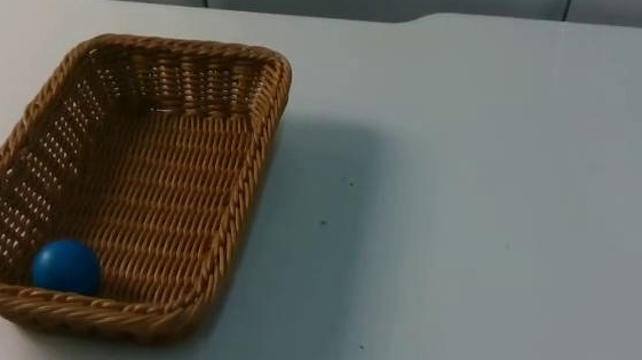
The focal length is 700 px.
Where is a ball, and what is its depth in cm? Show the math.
Position in the image: (65, 268)
Edges: (32, 260), (101, 270)
Apparent span = sqrt((101 - 32)**2 + (270 - 260)**2) = 70 px
Physical span ~ 4.6 cm
Distance from the camera = focal length * physical span / apparent span = 700 * 4.6 / 70 = 46.0 cm
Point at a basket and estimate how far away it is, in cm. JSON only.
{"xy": [254, 170], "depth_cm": 50.0}
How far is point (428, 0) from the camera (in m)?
0.759
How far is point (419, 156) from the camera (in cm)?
58.9
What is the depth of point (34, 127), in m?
0.546
